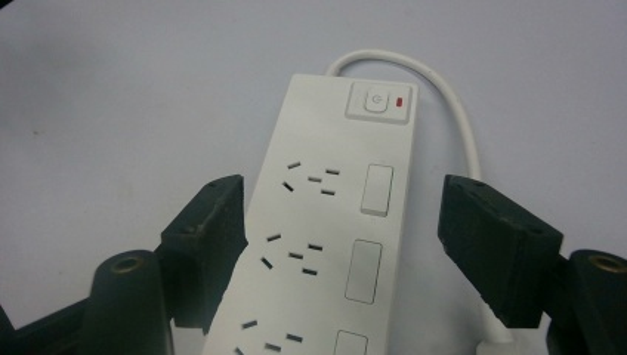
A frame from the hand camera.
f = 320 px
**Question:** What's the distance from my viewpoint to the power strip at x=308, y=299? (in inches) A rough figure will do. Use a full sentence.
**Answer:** The distance between the lens and the power strip at x=308, y=299 is 6 in.

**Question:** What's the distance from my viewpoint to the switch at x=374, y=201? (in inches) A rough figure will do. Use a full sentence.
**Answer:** The distance between the lens and the switch at x=374, y=201 is 7 in.

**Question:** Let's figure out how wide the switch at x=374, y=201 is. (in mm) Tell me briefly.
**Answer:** The switch at x=374, y=201 has a width of 13 mm.

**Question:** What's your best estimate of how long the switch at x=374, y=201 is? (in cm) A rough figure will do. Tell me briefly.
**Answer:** Physically, the switch at x=374, y=201 is about 3 cm in length.

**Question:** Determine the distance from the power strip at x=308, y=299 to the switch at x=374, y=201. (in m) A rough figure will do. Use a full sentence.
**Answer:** The real-world distance between the power strip at x=308, y=299 and the switch at x=374, y=201 is approximately 0.06 m.

